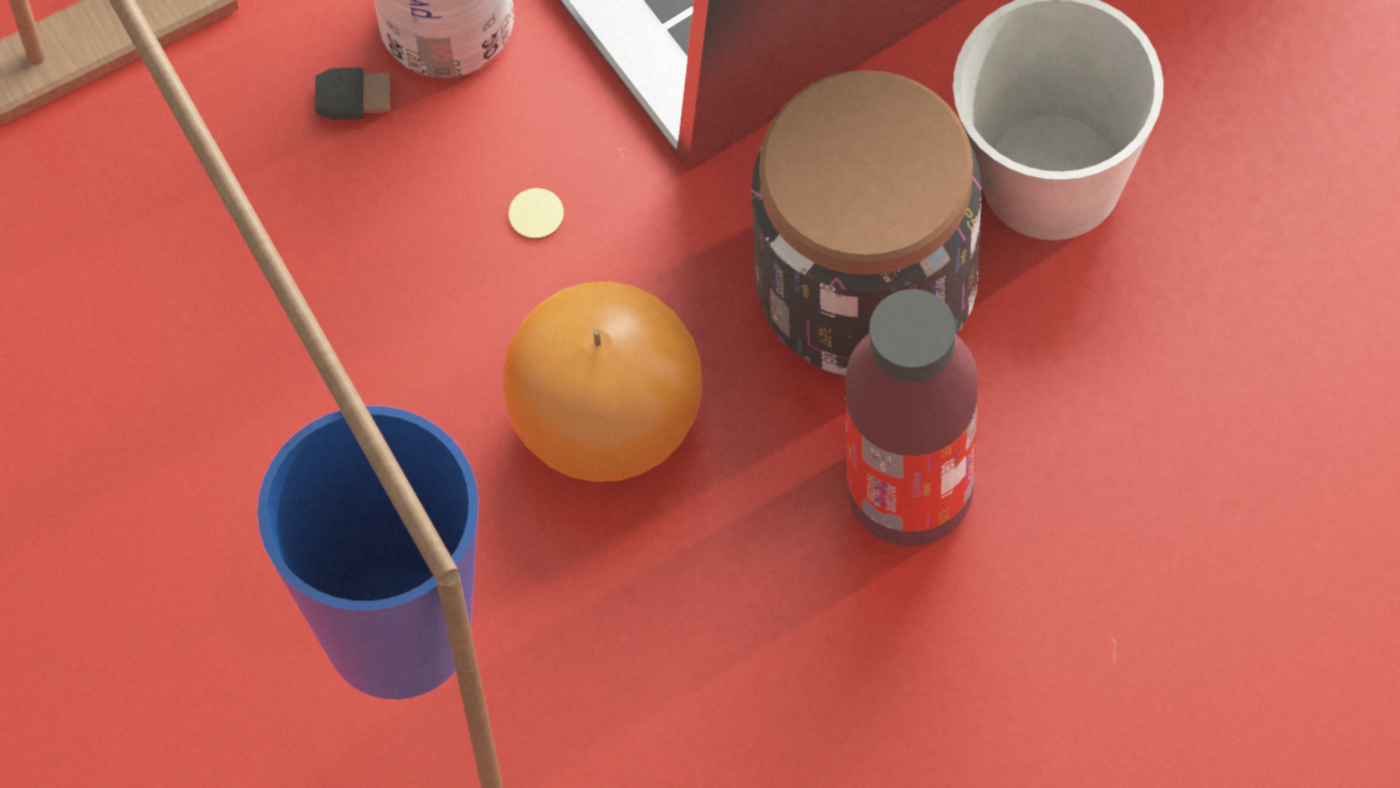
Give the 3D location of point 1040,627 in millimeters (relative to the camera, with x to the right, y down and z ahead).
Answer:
(127, 87, 1893)

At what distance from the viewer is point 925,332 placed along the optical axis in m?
1.78

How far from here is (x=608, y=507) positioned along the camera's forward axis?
1919 millimetres

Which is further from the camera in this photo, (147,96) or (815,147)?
(147,96)

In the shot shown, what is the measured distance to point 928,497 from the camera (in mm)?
1867

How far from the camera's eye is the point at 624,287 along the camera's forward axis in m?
1.89

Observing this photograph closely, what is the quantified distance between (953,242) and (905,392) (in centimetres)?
8.7

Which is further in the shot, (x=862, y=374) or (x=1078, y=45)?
(x=1078, y=45)

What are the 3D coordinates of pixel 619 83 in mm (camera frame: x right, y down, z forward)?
(-31, -121, 1989)

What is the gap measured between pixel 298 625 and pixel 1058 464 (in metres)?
0.29

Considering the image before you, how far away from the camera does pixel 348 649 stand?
5.201ft

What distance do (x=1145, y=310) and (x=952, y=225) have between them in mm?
123

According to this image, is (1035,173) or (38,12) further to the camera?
(38,12)

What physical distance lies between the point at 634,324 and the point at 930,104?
13.5 centimetres

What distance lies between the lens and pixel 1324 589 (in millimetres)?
1896

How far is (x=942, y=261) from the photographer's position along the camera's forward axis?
1.86 meters

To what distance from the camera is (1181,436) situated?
192.3 cm

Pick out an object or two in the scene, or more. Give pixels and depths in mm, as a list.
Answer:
- plug (351, 93): 1983 mm
